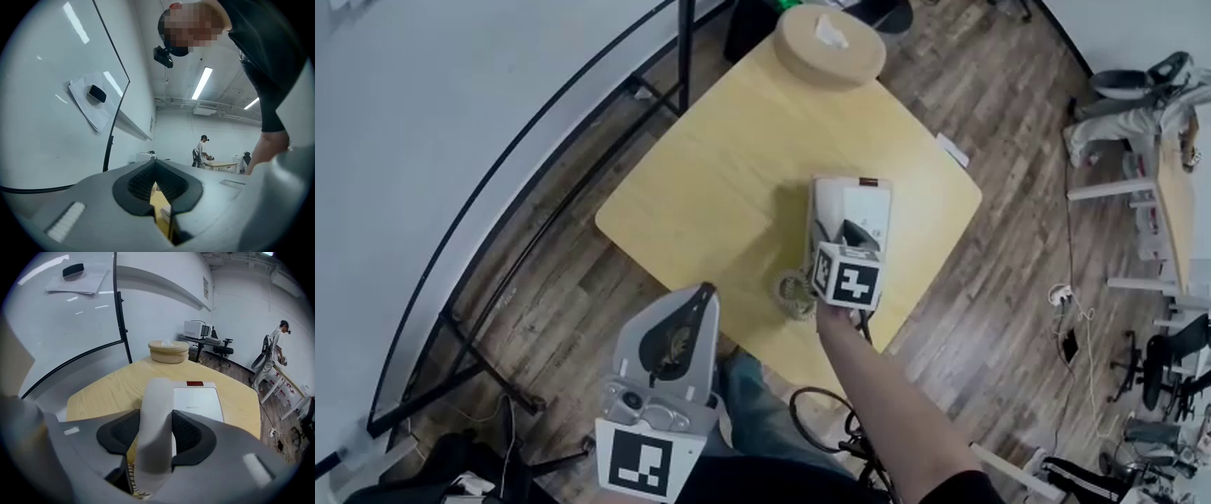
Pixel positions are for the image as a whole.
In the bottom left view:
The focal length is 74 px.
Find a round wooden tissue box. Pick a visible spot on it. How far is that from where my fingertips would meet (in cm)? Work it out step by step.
Where the fingertips would meet: pixel (152, 411), depth ≈ 10.7 cm
Round wooden tissue box: pixel (168, 351), depth ≈ 32.0 cm
Forward = object depth - fingertip depth = 32.0 - 10.7 = 21.3 cm
Right of the fingertips ≈ 5.9 cm
Down from the fingertips ≈ -16.2 cm
Distance = sqrt(forward^2 + right^2 + down^2) = sqrt(21.3^2 + 5.9^2 + (-16.2)^2) = 27.4 cm
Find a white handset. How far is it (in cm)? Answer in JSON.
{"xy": [158, 399], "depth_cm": 10.7}
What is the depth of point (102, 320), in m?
0.301
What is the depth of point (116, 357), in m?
0.727
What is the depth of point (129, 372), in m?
0.321
